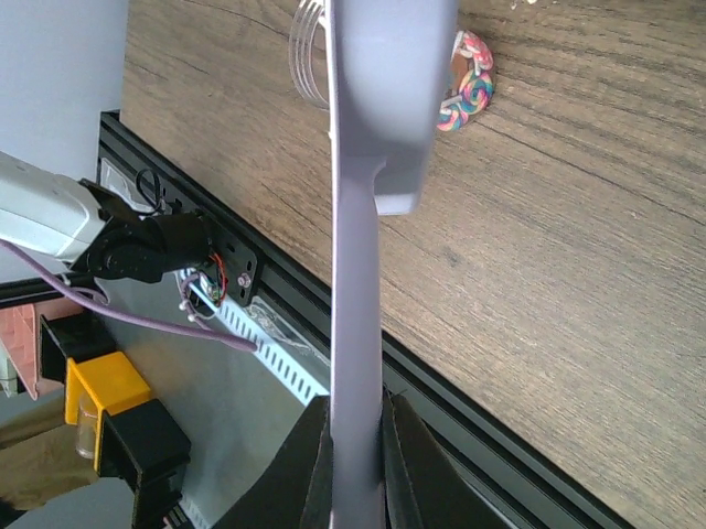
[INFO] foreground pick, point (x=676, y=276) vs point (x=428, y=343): point (x=676, y=276)
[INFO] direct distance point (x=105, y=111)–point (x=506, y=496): 70.8 centimetres
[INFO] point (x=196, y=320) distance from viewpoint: 53.6 centimetres
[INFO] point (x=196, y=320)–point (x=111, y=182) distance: 28.2 centimetres
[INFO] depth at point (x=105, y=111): 64.0 centimetres
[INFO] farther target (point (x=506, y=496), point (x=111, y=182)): point (x=111, y=182)
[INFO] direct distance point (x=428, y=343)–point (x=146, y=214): 42.1 centimetres
